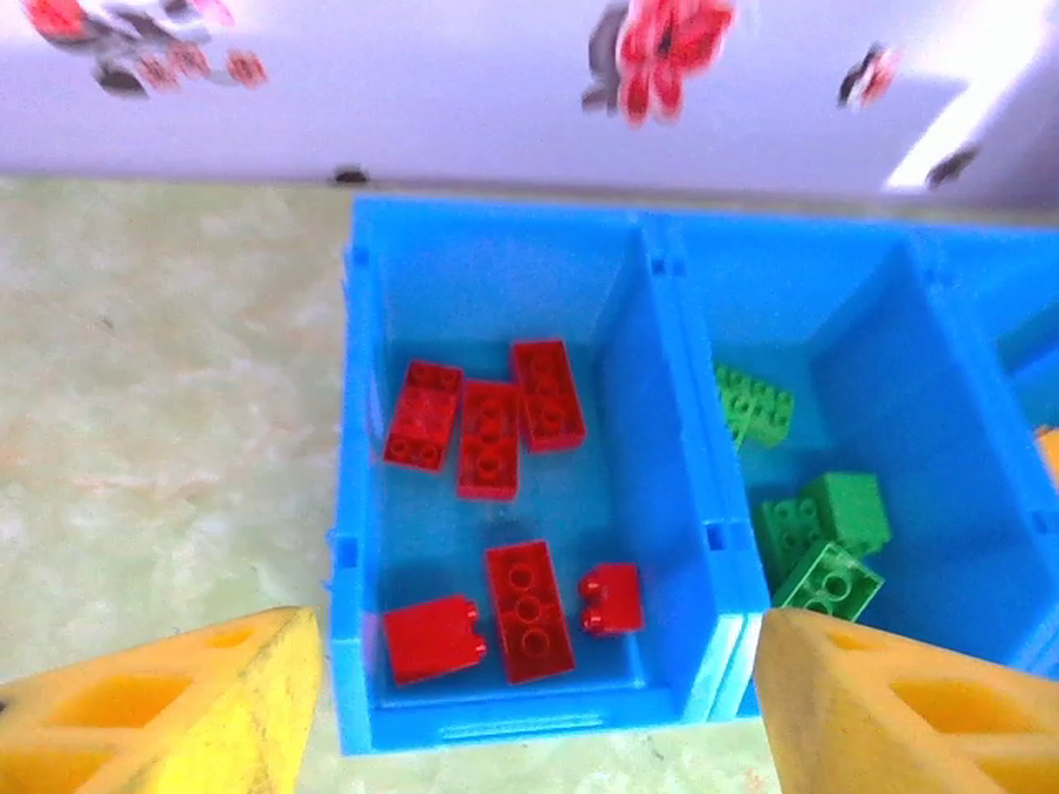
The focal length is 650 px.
Across, is the red brick at x=527, y=609 bigger than 5 cm?
=> No
How long would the red brick at x=527, y=609 be if I held it up to a ruler?
=> 6.3 cm, roughly.
depth from camera for the green bricks at x=828, y=513
=> That's 36.1 cm.
